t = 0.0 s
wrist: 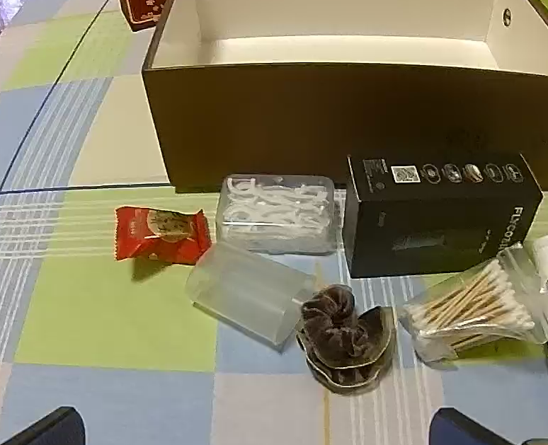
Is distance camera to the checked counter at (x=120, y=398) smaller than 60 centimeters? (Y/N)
Y

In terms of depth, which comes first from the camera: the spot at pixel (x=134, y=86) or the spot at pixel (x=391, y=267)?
the spot at pixel (x=391, y=267)

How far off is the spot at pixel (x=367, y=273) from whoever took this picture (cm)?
37 centimeters

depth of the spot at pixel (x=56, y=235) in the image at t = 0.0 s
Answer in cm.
41 centimeters

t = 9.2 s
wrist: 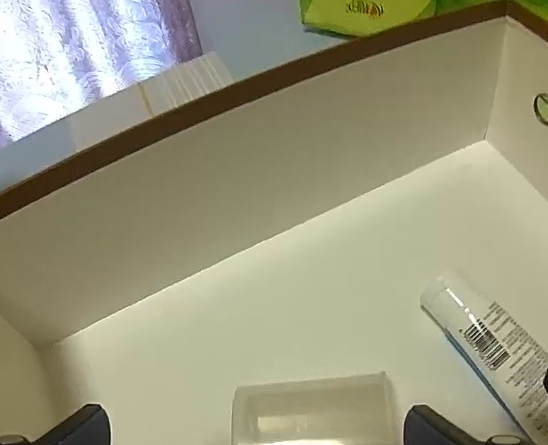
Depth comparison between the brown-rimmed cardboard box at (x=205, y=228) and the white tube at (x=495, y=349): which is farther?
the brown-rimmed cardboard box

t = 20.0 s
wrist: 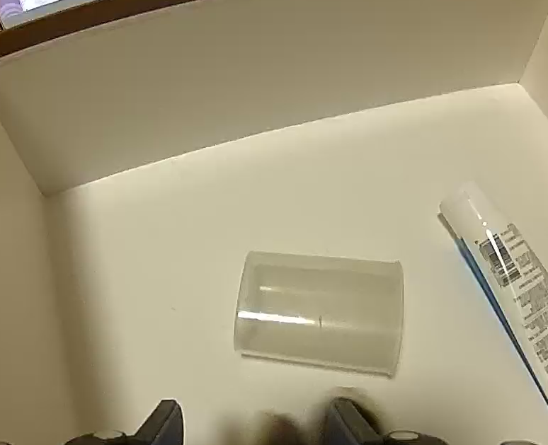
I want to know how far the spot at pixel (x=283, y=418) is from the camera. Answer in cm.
23 centimeters

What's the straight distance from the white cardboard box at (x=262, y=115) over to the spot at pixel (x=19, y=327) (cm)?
18 centimeters

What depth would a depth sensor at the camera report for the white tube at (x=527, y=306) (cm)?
24 centimeters

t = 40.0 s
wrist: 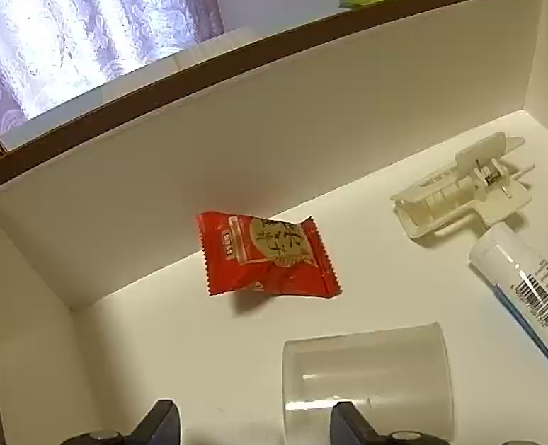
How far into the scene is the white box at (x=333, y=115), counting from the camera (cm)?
28 centimeters

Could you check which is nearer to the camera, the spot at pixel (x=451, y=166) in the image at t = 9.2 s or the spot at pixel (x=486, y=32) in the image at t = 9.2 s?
the spot at pixel (x=486, y=32) in the image at t = 9.2 s

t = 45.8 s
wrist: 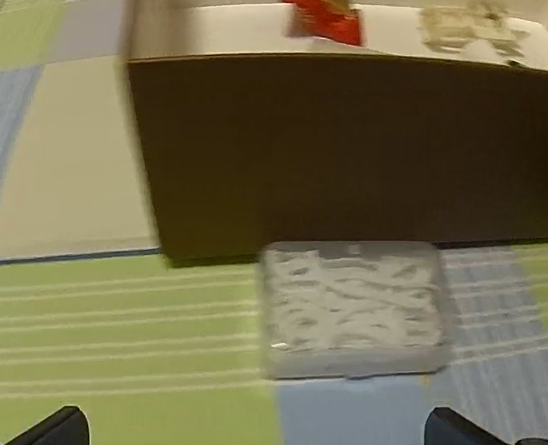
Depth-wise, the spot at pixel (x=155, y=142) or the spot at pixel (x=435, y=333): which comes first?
the spot at pixel (x=155, y=142)

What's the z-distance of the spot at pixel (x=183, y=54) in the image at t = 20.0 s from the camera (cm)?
25 centimeters

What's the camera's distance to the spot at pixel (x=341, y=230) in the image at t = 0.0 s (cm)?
40 centimeters

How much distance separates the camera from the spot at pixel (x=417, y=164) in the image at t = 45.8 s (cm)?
21 centimeters

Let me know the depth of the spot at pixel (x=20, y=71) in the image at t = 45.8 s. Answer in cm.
35 centimeters

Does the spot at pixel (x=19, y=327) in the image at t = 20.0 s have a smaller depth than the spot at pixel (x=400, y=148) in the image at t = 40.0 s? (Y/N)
Y

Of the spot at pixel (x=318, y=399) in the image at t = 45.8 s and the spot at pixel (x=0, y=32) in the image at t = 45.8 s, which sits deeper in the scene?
the spot at pixel (x=0, y=32) in the image at t = 45.8 s

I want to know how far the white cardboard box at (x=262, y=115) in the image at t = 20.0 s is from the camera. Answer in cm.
30 centimeters

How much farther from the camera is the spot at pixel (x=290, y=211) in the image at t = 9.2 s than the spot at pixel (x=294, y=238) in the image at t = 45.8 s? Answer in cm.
7 centimeters

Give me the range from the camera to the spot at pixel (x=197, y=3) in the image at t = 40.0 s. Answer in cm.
124 centimeters

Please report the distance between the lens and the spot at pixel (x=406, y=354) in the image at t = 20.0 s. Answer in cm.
24 centimeters

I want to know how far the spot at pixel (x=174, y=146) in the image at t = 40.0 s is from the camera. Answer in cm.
25 centimeters

